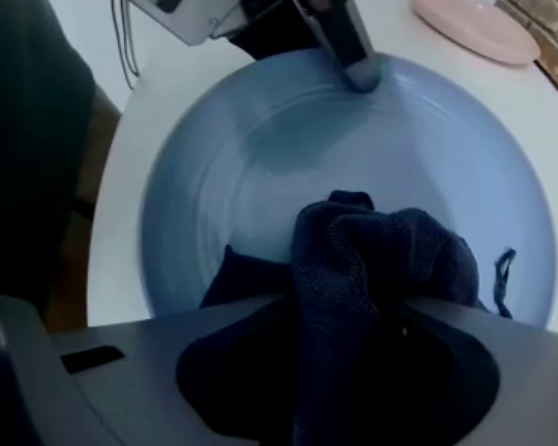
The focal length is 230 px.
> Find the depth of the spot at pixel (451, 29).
About 171 mm
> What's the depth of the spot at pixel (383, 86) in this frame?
About 147 mm
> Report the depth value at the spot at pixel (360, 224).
About 97 mm
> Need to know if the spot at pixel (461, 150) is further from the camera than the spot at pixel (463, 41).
No
